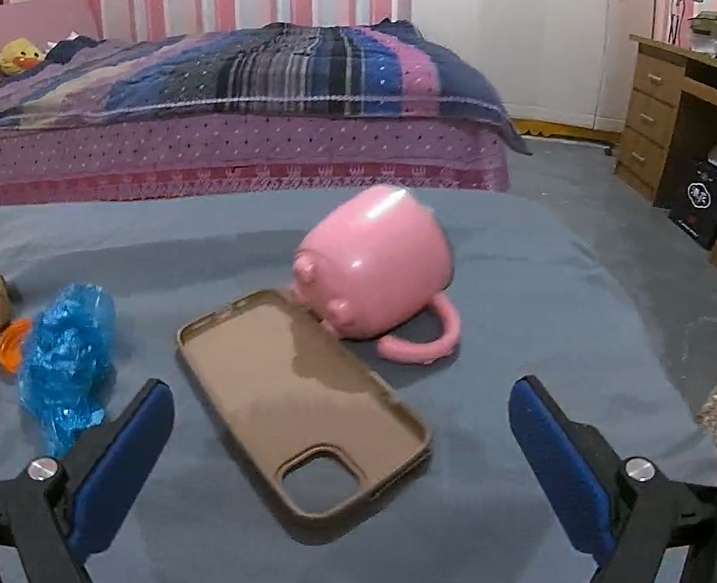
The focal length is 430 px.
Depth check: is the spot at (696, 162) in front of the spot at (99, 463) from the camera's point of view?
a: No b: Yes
a
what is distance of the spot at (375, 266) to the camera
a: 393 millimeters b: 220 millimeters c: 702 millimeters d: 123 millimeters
b
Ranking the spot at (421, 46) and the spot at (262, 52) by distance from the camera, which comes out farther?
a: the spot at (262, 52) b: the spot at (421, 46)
b
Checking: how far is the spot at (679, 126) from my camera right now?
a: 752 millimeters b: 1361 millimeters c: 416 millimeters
b
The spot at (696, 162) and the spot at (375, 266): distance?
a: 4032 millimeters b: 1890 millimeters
b
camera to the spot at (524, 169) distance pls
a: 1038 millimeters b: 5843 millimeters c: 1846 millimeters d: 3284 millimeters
c
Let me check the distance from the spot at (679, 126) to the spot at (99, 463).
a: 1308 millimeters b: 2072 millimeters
b
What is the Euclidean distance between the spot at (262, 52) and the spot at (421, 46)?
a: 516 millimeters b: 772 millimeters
a
